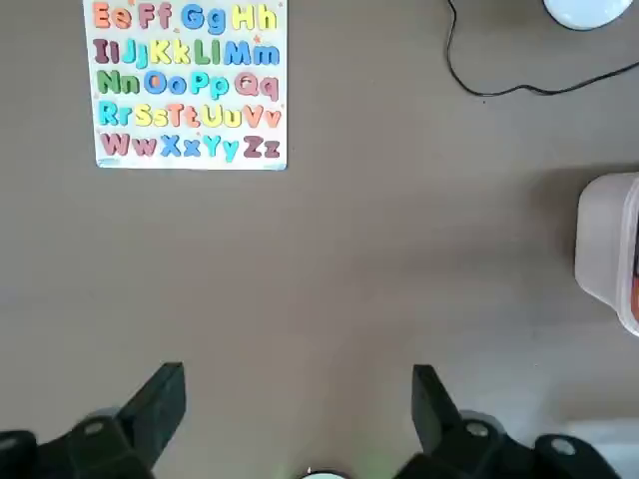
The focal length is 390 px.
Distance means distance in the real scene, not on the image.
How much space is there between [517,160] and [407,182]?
17.5 centimetres

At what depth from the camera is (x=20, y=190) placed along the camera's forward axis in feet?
2.043

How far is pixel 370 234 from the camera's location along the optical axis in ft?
2.068

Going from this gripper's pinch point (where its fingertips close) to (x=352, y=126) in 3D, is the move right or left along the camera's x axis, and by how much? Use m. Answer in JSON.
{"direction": "right", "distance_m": 0.057}

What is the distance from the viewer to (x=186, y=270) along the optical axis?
0.646 meters

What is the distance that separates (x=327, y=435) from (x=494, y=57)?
2.261 feet

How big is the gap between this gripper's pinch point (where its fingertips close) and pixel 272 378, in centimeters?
56.4

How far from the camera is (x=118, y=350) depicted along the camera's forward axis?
2.220 ft

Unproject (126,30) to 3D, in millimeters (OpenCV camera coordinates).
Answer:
(-292, -322, 574)

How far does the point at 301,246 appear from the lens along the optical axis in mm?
636

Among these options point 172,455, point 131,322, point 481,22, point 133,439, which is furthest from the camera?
point 172,455

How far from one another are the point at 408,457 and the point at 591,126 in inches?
25.30

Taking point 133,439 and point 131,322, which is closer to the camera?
point 133,439

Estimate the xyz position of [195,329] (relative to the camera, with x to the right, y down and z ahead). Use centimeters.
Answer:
(-21.7, 14.6, 66.7)

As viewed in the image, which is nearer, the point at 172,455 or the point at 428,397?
the point at 428,397

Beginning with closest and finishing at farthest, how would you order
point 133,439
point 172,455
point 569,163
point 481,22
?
point 133,439, point 481,22, point 569,163, point 172,455

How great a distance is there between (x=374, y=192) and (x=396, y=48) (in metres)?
0.216

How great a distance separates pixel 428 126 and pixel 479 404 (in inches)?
19.40

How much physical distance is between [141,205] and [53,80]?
22.6 centimetres

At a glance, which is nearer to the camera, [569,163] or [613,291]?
[613,291]

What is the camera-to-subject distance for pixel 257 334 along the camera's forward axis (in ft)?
2.188

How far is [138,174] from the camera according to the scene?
0.616 m

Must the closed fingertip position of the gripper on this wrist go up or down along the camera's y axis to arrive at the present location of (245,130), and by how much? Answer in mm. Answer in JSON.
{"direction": "up", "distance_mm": 229}

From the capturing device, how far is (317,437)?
70.6 cm

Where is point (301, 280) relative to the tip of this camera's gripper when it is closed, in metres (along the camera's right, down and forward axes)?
(-0.025, 0.009, 0.491)

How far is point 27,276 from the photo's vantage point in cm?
65.2

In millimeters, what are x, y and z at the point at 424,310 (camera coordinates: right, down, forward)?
(175, 111, 655)
